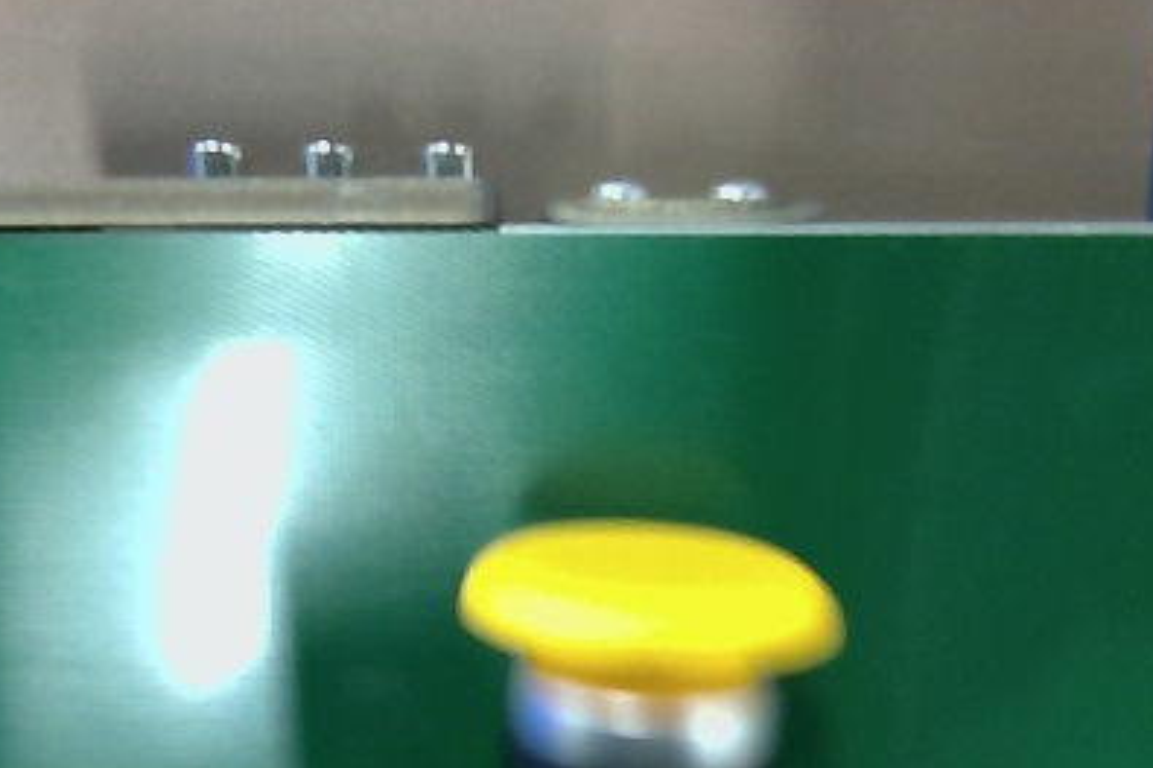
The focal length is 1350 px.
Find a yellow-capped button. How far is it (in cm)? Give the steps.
Location: (634, 605)
Endpoints: (459, 605), (839, 605)
Size in the image = 839 − 459 = 380 px
Actual size ≈ 4.8 cm
Distance = focal length × actual size ÷ size in the image = 1350 × 4.8 ÷ 380 = 17.1 cm
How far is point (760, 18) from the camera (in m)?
0.22
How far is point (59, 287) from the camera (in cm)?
16.4
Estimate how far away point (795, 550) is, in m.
0.17
